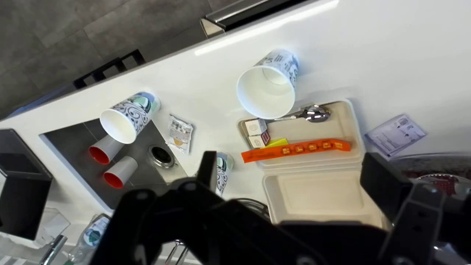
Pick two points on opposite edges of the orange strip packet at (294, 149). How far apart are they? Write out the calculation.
Actual size ≈ 22.4 cm
Edge pixels: (241, 155), (351, 143)
Size in the image = √((351 - 241)² + (155 - 143)²) = 111 px
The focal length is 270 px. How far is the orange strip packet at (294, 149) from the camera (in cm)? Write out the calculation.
Depth = focal length × actual size / size in the image = 270 × 22.4 / 111 = 54.5 cm
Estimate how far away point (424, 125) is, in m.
0.449
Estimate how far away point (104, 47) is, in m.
1.759
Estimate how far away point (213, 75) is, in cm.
54.0
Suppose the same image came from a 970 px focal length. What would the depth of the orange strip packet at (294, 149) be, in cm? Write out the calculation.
Depth = focal length × actual size / size in the image = 970 × 22.4 / 111 = 195.7 cm
